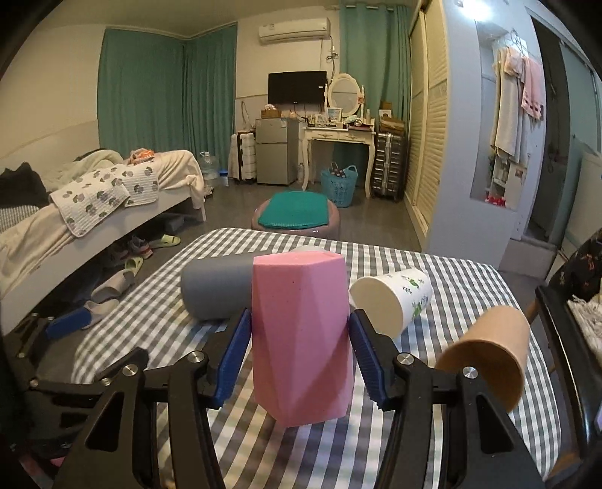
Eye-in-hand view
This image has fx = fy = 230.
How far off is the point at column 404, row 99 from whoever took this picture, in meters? 1.993
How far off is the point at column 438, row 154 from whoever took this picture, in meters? 1.204
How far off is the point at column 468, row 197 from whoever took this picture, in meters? 1.035
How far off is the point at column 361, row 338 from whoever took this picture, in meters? 0.092
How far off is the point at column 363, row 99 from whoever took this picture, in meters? 2.099
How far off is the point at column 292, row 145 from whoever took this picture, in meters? 2.489
